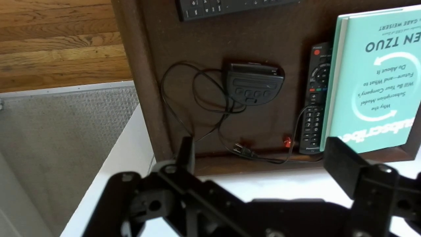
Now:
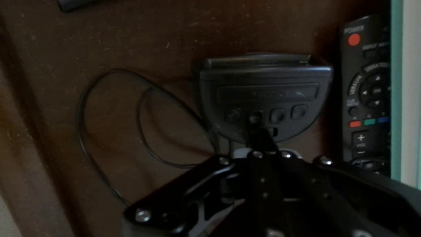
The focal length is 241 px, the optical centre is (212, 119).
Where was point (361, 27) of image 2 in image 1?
[321, 47]
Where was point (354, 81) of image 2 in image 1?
[314, 70]
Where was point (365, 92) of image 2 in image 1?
[318, 76]
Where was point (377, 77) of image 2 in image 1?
[324, 70]
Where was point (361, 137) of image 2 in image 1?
[314, 96]
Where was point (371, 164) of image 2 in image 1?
[316, 109]
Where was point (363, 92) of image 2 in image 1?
[317, 75]
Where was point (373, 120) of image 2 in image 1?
[320, 89]
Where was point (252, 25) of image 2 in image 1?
[271, 36]
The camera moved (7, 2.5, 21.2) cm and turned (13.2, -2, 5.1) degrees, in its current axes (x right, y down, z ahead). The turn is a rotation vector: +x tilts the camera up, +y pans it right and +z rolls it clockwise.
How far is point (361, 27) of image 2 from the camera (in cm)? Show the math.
Match in image 1: (321, 47)
Lens distortion: small
Without the rotation = (321, 47) rotated by (-13.2, 2, -5.1) degrees = (322, 94)
Disparity in y = 94 − 27 = 67 px
Pixels from centre = 94 − 119 = -25 px
Depth = (focal length × move down − pixels from centre × move ahead) ÷ disparity = (241 × 2.5 − (-25) × 21.2) ÷ 67 = (602.5 − (-530)) ÷ 67 = 1132.5 ÷ 67 = 16.9 cm
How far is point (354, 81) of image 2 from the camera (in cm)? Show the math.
Match in image 1: (314, 70)
Lens distortion: small
Without the rotation = (314, 70) rotated by (-13.2, 2, -5.1) degrees = (319, 117)
Disparity in y = 117 − 81 = 36 px
Pixels from centre = 117 − 119 = -2 px
Depth = (focal length × move down − pixels from centre × move ahead) ÷ disparity = (241 × 2.5 − (-2) × 21.2) ÷ 36 = (602.5 − (-42.4)) ÷ 36 = 644.9 ÷ 36 = 17.9 cm
